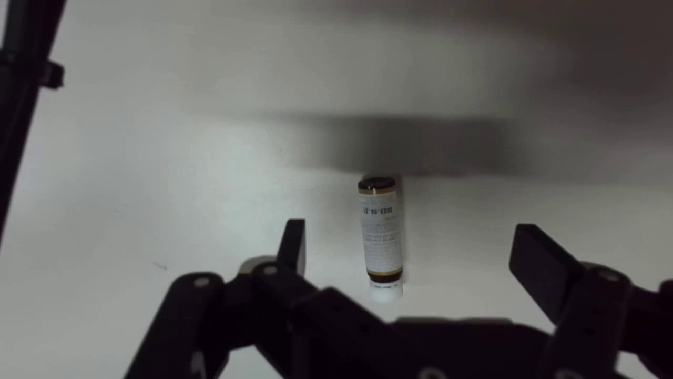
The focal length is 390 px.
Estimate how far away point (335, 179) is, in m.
0.26
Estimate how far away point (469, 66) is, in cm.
24.0
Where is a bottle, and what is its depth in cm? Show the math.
Position in the image: (381, 232)
Edge pixels: (376, 177), (387, 302)
Apparent size = sqrt((387 - 376)^2 + (302 - 177)^2) = 125 px
Real size ≈ 8.5 cm
Depth = focal length * real size / apparent size = 390 * 8.5 / 125 = 26.5 cm
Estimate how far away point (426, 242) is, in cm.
26.3
